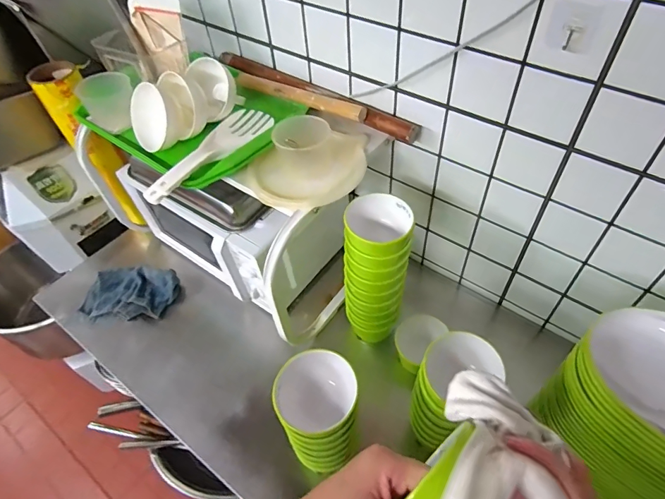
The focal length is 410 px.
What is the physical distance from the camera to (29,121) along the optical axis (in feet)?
3.34

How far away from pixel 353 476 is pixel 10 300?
1541mm

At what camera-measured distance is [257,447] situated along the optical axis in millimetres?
777

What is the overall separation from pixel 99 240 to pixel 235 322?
20.57 inches

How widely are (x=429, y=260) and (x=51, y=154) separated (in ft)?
3.14

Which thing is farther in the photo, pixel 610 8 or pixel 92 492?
pixel 92 492

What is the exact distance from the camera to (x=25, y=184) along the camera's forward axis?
1038 millimetres

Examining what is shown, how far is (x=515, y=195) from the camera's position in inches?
28.11

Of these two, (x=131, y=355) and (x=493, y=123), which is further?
(x=131, y=355)

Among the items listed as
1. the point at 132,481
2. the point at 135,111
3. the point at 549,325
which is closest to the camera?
the point at 135,111

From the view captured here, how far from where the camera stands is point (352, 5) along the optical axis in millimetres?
672

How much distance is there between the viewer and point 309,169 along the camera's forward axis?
679mm

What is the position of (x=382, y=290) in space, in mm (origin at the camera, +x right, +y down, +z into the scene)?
(90, 71, 719)

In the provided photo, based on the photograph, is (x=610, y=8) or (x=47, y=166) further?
(x=47, y=166)

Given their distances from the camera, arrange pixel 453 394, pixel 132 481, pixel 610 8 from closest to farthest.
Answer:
pixel 453 394 < pixel 610 8 < pixel 132 481

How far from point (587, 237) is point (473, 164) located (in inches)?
9.08

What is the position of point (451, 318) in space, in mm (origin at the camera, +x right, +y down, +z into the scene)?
(310, 178, 1049)

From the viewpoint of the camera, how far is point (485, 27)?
21.82 inches

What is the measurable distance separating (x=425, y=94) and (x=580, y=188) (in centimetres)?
29.6

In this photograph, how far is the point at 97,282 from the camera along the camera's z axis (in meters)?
1.05

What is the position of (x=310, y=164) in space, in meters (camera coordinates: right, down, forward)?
(-0.034, -0.139, 0.676)

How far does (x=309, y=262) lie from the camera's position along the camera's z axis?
972mm

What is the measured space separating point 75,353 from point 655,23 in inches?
62.07
